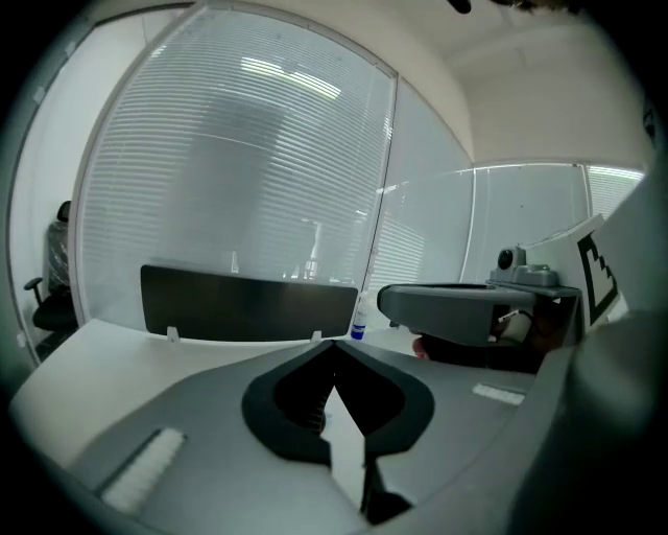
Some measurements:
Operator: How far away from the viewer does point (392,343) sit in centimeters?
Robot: 70.4cm.
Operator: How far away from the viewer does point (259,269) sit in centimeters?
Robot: 49.9cm.
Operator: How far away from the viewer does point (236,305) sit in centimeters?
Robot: 44.1cm.
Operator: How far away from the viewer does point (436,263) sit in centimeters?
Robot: 101.3cm.
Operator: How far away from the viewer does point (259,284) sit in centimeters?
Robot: 46.5cm.
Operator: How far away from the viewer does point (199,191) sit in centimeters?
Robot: 36.3cm.
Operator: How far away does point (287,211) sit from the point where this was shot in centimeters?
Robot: 50.7cm.
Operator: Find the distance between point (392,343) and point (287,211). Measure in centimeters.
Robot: 74.8cm.
